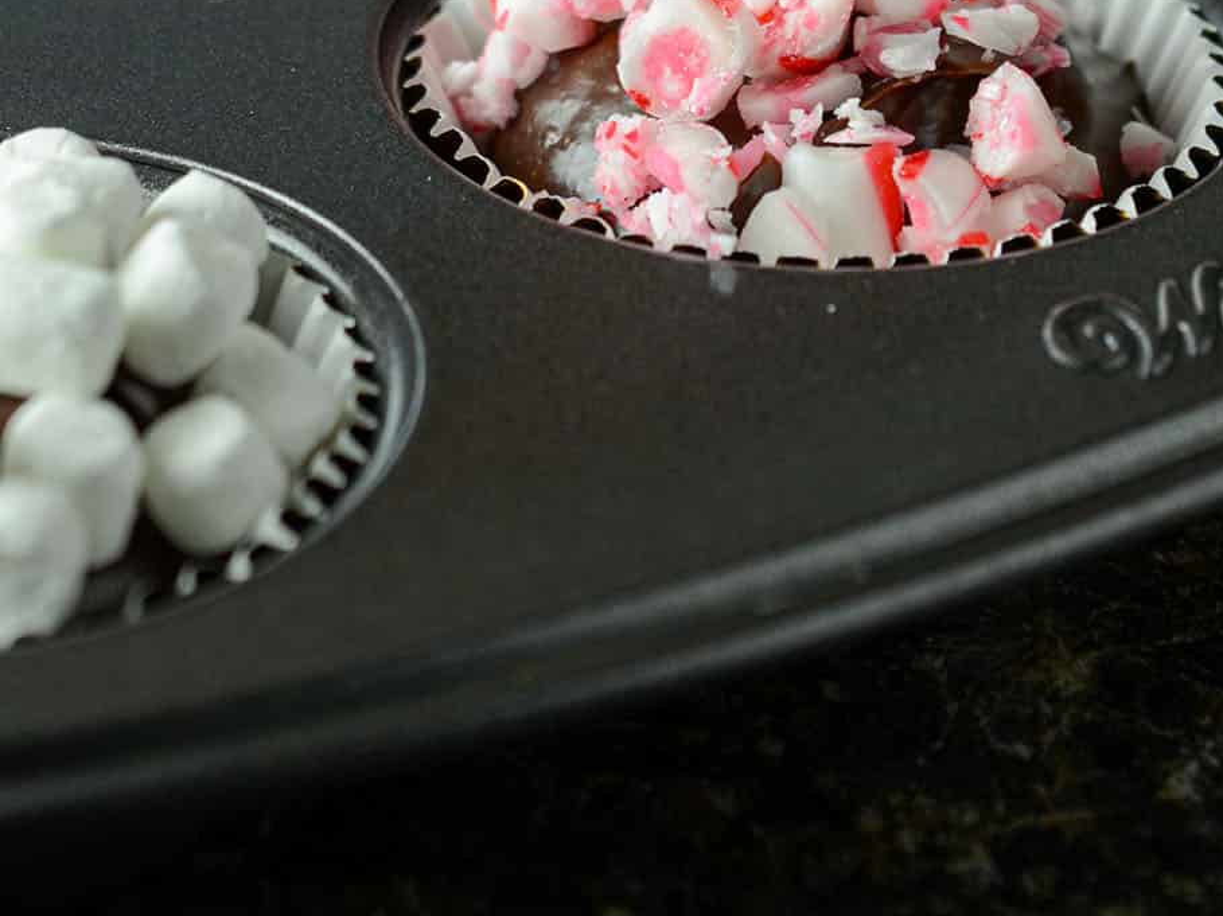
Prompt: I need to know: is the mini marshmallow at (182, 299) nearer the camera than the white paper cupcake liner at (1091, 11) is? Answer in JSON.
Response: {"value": true}

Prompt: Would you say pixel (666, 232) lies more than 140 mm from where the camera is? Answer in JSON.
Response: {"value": true}

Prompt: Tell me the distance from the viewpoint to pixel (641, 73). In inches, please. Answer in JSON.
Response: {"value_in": 12.7}

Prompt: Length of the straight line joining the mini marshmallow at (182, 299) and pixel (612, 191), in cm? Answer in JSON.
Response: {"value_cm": 3.8}

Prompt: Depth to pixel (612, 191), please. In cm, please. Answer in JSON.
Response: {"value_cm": 31.9}

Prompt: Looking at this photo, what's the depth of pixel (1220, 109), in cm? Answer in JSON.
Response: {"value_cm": 33.3}

